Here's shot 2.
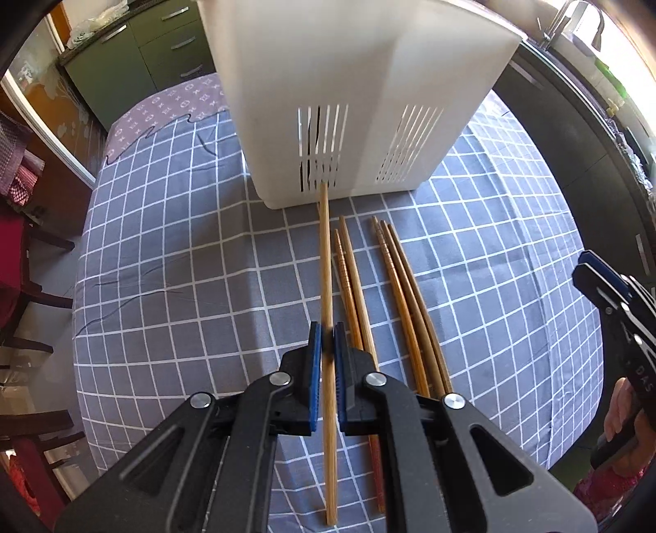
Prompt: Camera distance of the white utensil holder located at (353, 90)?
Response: 9.0 centimetres

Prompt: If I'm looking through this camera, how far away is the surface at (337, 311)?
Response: 16.9 centimetres

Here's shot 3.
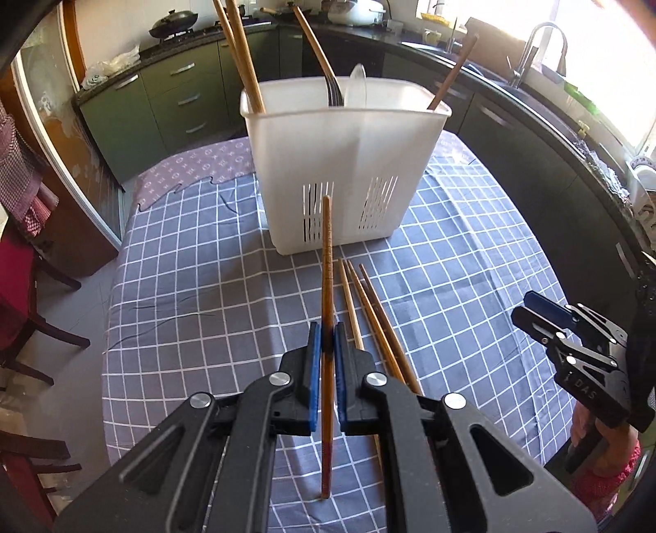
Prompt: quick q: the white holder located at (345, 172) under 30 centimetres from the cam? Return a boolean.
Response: true

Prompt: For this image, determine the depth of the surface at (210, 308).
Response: 22.7 centimetres

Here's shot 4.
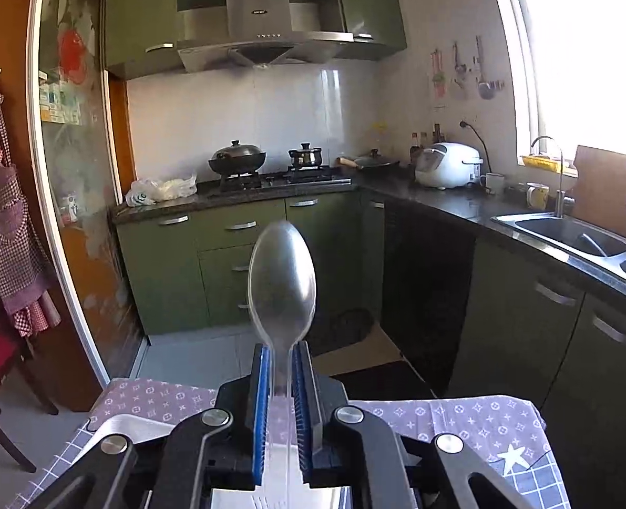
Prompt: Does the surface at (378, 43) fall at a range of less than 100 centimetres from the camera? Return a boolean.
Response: false

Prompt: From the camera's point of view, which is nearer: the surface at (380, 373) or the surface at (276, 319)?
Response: the surface at (276, 319)

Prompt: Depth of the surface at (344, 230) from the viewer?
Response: 173.8 centimetres

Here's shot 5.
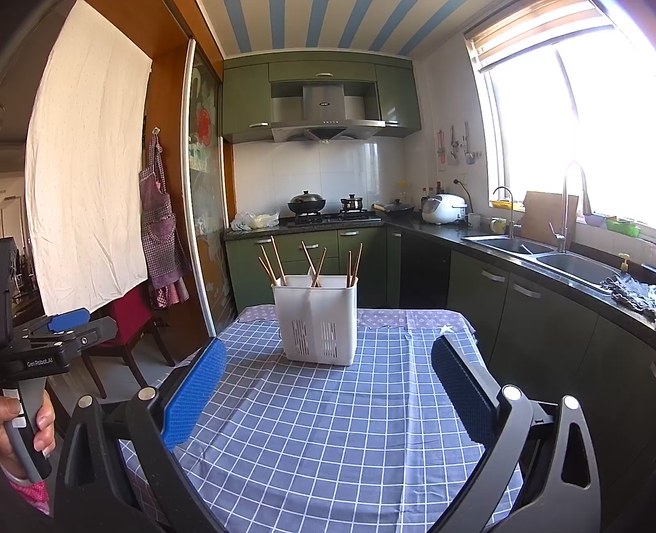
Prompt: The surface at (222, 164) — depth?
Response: 187.4 centimetres

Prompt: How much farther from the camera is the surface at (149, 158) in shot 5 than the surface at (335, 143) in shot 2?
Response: 97.0 centimetres

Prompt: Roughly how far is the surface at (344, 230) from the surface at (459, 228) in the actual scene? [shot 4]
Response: 85.7 centimetres

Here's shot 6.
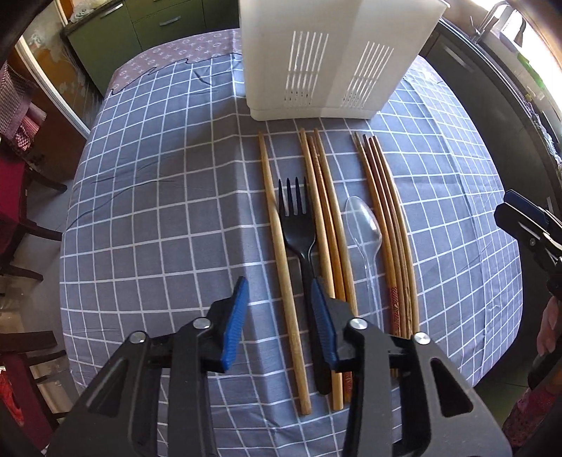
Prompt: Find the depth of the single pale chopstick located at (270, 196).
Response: 16.4 centimetres

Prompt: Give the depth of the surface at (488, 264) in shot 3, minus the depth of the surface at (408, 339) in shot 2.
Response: 10.5 centimetres

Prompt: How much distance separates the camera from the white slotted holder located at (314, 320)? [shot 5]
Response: 42.9 centimetres

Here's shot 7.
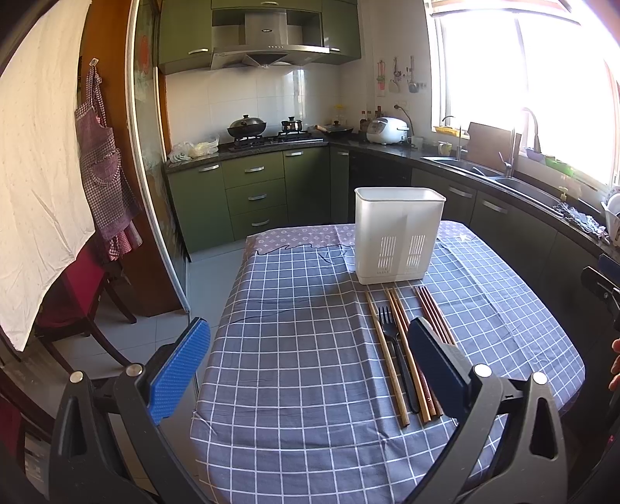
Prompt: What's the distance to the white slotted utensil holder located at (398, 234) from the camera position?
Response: 35.7 centimetres

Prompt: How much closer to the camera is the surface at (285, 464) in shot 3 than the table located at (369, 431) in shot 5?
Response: 13.5 centimetres

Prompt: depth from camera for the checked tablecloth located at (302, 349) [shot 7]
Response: 30.6 centimetres

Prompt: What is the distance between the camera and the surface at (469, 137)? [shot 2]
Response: 22.9 centimetres

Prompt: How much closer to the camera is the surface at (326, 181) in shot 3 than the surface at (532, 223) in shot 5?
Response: 83.9 centimetres

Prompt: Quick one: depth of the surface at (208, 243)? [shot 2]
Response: 17.8 centimetres

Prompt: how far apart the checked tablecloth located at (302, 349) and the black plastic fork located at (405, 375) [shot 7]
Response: 14.1 centimetres

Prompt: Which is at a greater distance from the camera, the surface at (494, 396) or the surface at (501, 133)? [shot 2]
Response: the surface at (501, 133)

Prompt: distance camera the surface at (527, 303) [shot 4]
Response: 68.0 centimetres

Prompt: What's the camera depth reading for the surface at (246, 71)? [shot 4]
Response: 183.7 centimetres

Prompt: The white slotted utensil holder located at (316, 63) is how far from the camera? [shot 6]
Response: 12.1 centimetres

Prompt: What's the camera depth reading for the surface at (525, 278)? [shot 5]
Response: 65.7 centimetres

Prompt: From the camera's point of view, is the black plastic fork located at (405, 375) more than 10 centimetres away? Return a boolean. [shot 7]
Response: true

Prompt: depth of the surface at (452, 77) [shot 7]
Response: 115.4 centimetres

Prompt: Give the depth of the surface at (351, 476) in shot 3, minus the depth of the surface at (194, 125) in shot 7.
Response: -157.2 centimetres

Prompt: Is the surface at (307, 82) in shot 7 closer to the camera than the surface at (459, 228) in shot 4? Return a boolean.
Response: false

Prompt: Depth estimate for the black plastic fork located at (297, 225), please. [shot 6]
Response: 16.2 centimetres

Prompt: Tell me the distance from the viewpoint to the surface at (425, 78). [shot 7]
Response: 127.4 centimetres

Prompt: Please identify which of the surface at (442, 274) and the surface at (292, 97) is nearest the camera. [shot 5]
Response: the surface at (442, 274)

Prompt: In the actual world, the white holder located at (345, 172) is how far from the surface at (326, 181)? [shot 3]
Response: 1.5 centimetres

